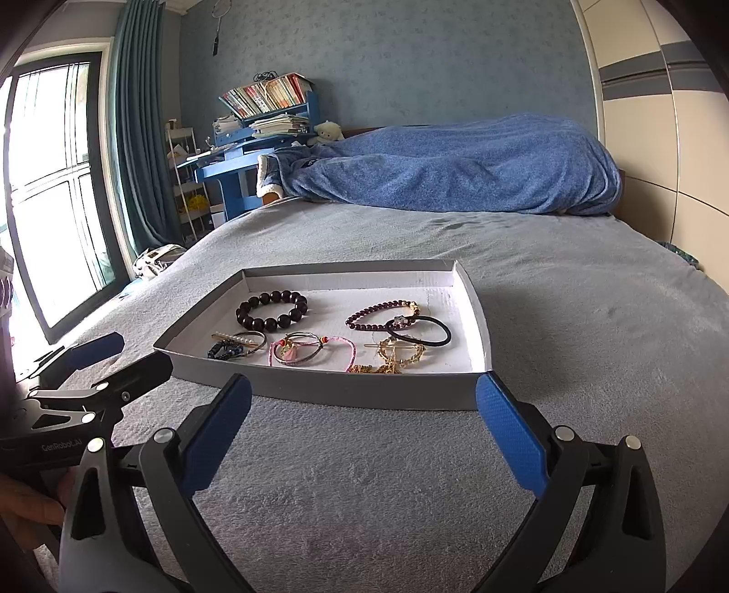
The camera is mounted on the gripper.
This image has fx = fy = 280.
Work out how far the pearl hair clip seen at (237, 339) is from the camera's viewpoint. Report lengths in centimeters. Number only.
27.5

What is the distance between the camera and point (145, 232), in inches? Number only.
58.1

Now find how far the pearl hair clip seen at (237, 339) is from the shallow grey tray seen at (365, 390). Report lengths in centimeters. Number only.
16.6

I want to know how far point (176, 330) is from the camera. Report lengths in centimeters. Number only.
25.1

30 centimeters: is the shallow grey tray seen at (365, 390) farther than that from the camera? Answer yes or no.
no

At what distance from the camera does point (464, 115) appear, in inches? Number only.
53.5

